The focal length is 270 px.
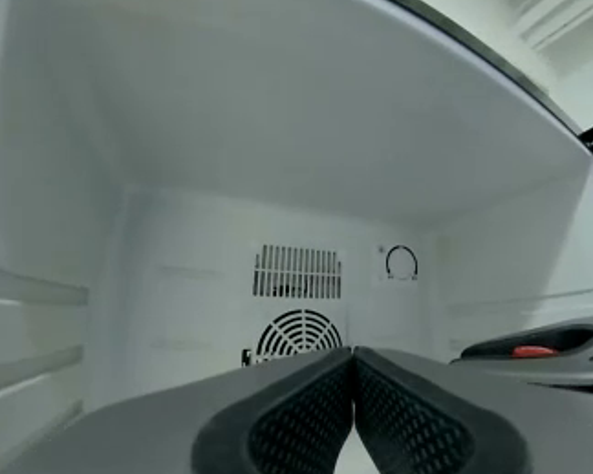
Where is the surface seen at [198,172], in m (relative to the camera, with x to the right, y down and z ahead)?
(-0.079, -0.050, 0.216)

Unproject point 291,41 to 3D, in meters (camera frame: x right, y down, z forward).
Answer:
(-0.005, -0.083, 0.101)

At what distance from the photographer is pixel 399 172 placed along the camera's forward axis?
0.639ft

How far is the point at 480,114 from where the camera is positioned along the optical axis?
12.5 centimetres

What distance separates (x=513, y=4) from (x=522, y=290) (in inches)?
95.87

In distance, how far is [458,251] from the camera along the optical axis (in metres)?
0.284

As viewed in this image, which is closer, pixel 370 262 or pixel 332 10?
pixel 332 10

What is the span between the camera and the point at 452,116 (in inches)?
5.13

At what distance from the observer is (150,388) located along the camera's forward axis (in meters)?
0.204

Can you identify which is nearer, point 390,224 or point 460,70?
point 460,70

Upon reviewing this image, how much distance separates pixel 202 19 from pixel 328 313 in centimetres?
24.7

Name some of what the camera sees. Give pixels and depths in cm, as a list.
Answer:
- fan grille (299, 333): 24.9 cm

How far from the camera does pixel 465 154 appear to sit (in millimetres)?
163

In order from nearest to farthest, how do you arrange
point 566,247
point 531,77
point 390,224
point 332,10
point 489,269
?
point 332,10 → point 566,247 → point 489,269 → point 390,224 → point 531,77

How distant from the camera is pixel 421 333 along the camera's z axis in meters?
0.290

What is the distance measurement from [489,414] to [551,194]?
0.223 meters

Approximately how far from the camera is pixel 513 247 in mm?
216

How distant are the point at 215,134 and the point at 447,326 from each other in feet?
1.013
